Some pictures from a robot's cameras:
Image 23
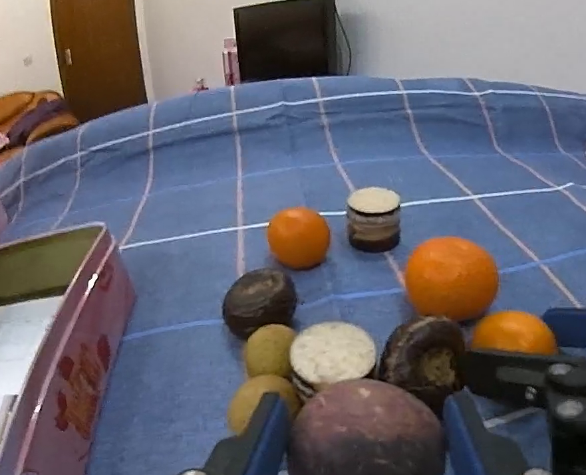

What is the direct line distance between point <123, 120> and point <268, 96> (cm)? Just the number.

16.4

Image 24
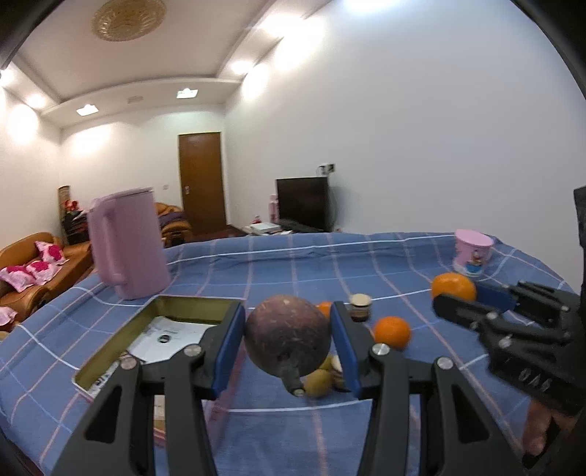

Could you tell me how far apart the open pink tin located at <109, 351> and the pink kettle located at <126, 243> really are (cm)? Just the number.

23.3

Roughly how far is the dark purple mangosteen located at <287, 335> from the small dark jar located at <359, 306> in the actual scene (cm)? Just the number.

21.6

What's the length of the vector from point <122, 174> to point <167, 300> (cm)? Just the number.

430.1

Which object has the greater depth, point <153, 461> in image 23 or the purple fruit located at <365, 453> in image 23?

point <153, 461> in image 23

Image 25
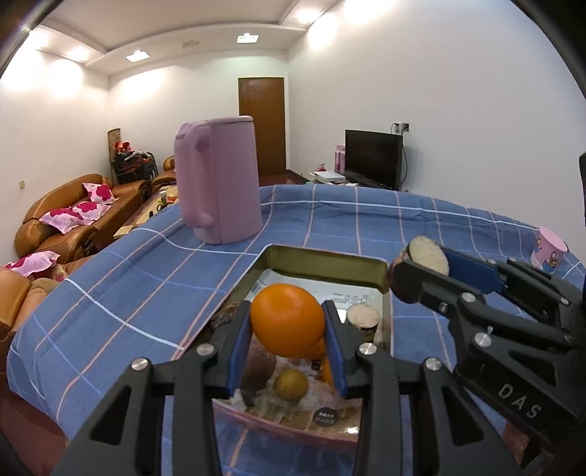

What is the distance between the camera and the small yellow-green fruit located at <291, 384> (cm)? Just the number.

14.4

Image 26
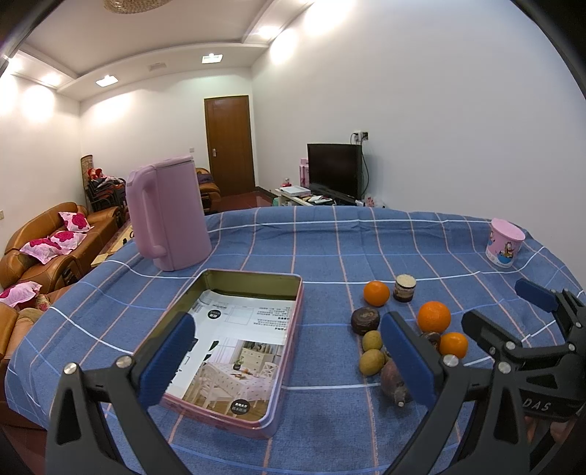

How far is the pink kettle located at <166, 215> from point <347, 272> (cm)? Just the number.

34.2

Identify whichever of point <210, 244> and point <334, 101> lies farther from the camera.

point <334, 101>

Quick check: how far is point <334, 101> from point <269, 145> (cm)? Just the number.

196.5

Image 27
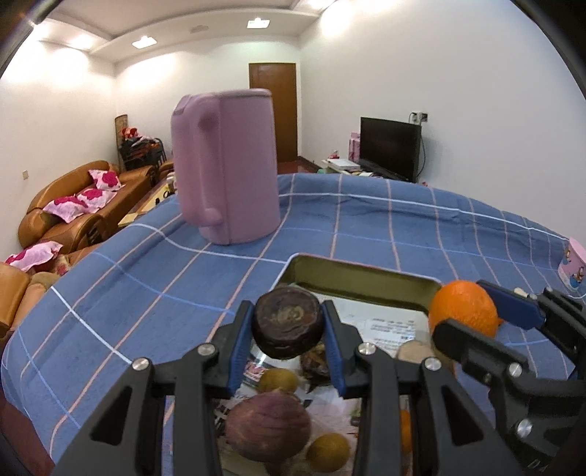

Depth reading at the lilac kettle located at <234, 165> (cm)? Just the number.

26.6

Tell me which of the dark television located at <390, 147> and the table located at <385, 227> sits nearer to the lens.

table

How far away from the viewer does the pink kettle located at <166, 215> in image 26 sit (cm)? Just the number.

36.8

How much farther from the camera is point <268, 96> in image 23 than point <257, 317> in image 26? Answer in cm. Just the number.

12.4

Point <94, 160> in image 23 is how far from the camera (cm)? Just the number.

40.3

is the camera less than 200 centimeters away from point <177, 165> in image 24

no

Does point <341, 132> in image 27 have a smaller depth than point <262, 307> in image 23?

no

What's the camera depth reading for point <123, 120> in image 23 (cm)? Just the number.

41.6

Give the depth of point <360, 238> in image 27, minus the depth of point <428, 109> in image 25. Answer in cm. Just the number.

-78.5

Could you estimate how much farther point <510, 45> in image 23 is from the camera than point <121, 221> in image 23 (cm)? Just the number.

70.7

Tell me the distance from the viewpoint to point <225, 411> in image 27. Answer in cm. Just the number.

12.2

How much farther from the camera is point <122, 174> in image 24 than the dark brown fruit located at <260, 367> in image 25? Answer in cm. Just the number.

300.3

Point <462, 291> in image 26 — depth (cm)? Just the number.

28.9

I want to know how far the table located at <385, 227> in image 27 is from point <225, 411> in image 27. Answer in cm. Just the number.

33.2

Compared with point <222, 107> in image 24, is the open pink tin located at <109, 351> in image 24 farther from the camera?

no

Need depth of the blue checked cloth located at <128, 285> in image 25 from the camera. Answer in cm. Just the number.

25.9

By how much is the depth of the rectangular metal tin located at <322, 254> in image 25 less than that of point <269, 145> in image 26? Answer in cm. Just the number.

325.9

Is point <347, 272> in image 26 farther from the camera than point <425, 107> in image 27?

no

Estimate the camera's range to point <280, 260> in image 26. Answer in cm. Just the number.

42.5

